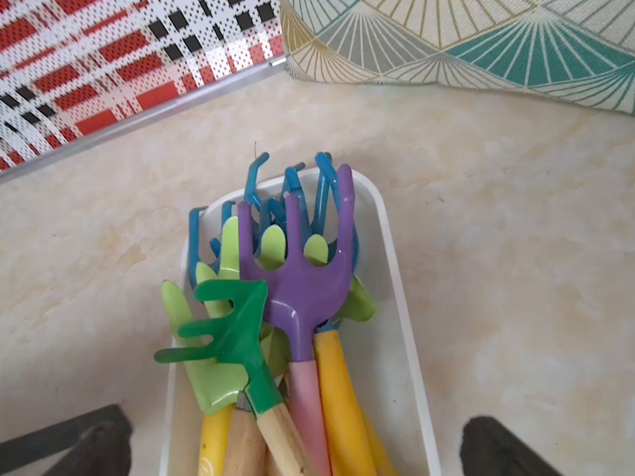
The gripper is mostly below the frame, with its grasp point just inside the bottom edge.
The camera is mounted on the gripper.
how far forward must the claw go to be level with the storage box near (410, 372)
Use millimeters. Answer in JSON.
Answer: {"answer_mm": 90}
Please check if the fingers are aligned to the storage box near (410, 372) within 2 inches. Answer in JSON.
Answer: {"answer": false}
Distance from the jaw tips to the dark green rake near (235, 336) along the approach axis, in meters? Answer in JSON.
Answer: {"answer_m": 0.112}
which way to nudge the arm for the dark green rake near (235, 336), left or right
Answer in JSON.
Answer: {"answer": "left"}
